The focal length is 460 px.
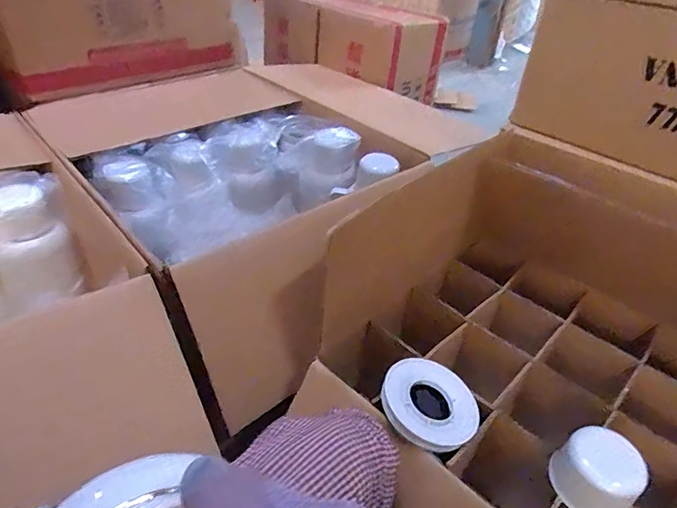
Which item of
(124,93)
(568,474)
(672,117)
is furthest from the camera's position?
(124,93)

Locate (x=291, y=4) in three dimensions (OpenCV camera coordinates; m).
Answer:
(-0.137, -0.721, 1.332)

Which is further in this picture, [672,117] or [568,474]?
[672,117]

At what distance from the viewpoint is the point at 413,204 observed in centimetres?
72.0

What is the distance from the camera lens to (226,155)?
2.989ft

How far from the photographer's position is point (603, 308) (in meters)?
0.782

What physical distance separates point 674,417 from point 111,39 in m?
1.297

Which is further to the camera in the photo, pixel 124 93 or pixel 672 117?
pixel 124 93

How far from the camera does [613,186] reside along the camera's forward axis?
0.699 m

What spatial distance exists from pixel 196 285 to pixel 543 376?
1.726ft

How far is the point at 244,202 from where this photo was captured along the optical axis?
985mm

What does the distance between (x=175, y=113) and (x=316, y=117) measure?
50.9cm

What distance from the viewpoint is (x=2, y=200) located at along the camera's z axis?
733mm

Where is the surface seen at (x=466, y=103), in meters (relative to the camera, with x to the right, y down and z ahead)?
(0.669, -0.786, 2.407)

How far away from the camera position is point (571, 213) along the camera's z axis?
0.758 metres

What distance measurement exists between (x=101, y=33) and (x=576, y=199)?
3.438 feet

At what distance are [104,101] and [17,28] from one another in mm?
212

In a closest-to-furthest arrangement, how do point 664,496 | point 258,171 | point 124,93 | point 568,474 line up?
1. point 568,474
2. point 664,496
3. point 258,171
4. point 124,93

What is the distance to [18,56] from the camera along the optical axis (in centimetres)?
103.0

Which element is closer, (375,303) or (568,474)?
(568,474)

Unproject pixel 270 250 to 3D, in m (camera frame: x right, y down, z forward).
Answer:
(-0.097, -0.005, 0.652)

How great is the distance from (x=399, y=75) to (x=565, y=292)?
29.19 inches

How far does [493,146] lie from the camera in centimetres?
71.4
